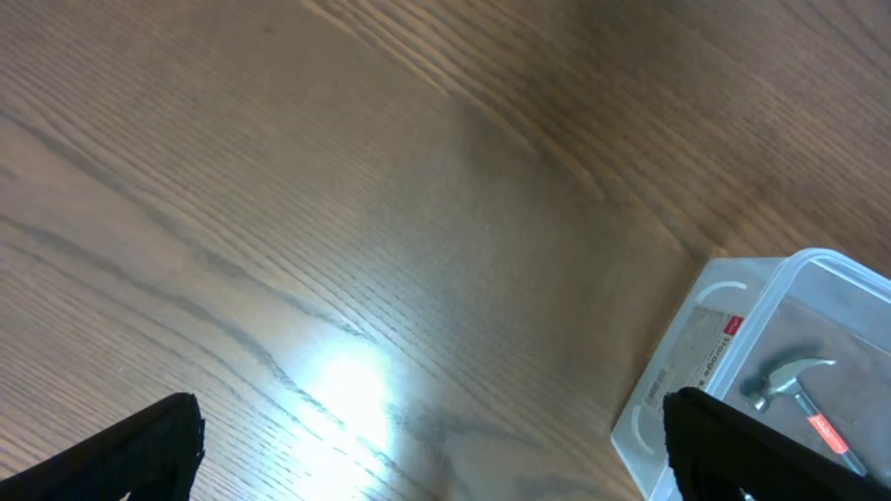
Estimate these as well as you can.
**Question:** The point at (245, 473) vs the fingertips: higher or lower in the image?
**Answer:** Lower.

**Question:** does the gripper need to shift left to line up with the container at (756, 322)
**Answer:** No.

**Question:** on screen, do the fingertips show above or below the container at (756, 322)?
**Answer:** Below.

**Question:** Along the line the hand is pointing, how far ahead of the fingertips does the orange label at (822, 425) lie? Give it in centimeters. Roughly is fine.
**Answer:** Around 17 cm.

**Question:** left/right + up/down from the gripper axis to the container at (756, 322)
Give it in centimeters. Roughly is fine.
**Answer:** 17 cm right, 7 cm down.

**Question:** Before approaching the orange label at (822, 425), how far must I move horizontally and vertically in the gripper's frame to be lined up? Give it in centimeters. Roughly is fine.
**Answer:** 28 cm right, 19 cm down.

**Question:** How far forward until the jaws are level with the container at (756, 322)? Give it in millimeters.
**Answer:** Around 134 mm.

